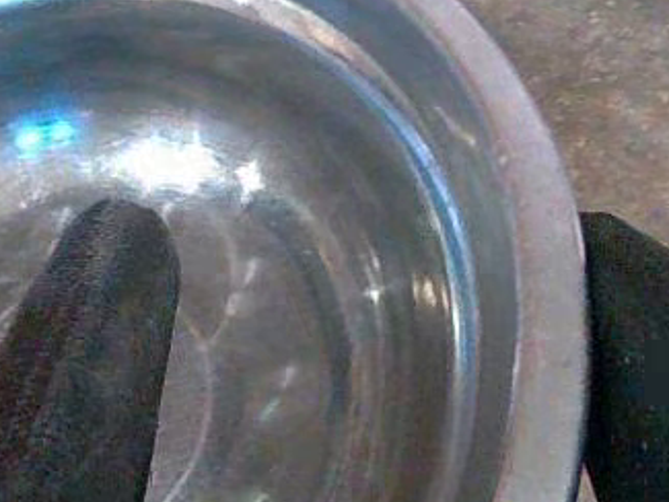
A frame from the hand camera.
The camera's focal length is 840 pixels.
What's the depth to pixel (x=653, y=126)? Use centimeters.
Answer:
I'd say 16.8 centimeters.
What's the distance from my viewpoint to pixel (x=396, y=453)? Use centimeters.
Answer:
About 12.0 centimeters from the camera.
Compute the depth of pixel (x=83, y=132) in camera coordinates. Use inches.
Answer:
I'd say 6.2 inches.
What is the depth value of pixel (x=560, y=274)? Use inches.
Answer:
I'd say 3.4 inches.
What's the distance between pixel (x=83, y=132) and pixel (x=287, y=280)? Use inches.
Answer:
I'd say 2.0 inches.
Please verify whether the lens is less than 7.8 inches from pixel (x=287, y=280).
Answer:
yes
